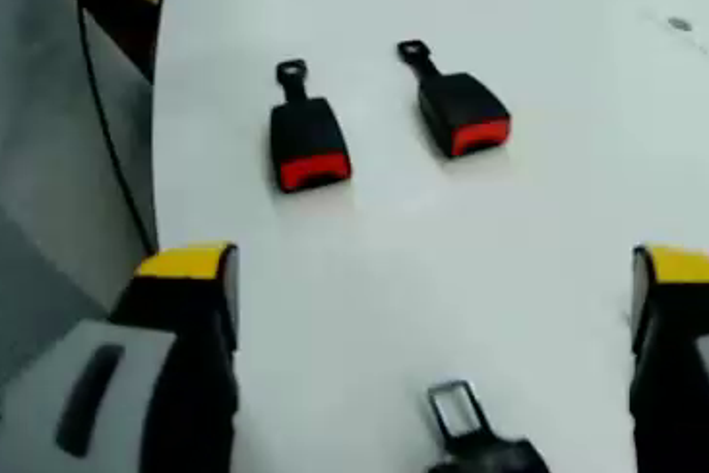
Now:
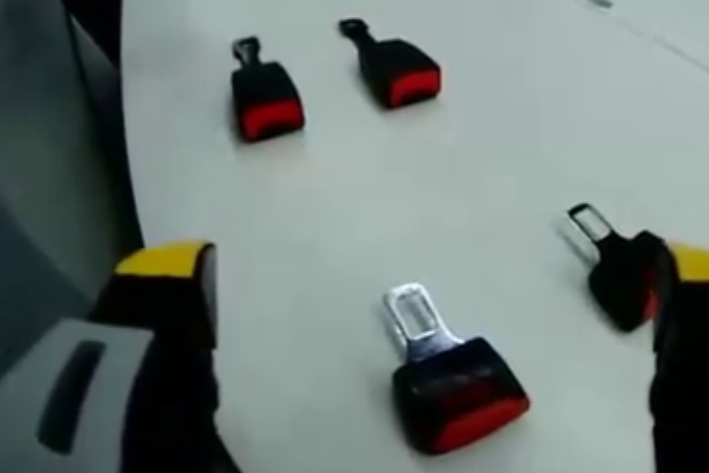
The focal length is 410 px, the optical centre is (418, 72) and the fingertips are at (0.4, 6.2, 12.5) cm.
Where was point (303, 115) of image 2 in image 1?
[349, 165]
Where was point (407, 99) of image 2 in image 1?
[471, 148]
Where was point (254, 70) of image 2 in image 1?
[298, 106]
